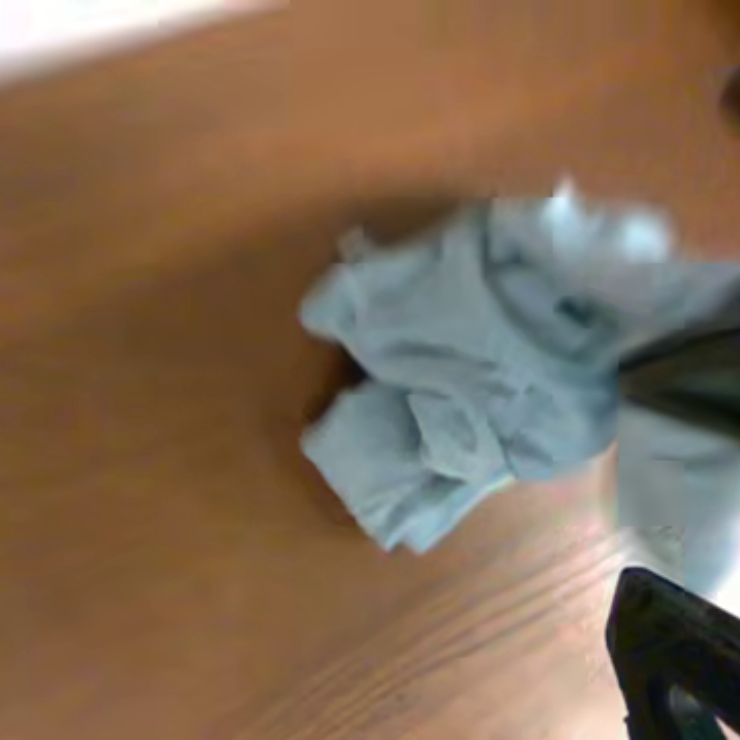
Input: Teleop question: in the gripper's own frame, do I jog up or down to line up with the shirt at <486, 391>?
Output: Down.
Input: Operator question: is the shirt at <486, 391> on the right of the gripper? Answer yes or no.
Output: Yes.
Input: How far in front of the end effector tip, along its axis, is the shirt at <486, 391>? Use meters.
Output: About 0.228 m.
